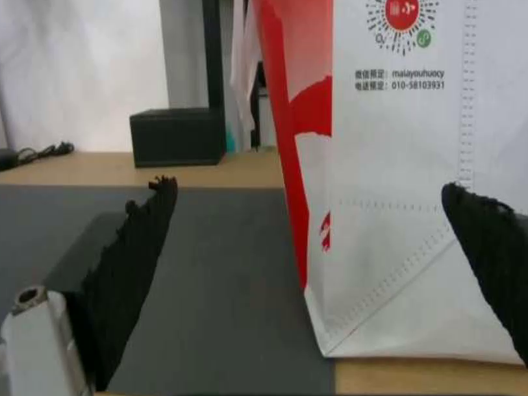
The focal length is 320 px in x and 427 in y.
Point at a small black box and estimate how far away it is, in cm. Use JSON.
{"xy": [169, 137], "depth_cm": 73.7}
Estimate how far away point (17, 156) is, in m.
0.868
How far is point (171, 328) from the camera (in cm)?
28.7
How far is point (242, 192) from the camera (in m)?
0.583
